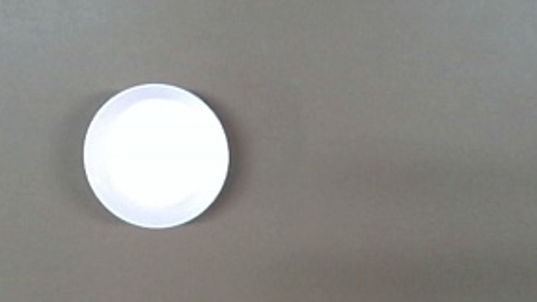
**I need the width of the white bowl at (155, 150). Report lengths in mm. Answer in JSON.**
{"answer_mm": 122}

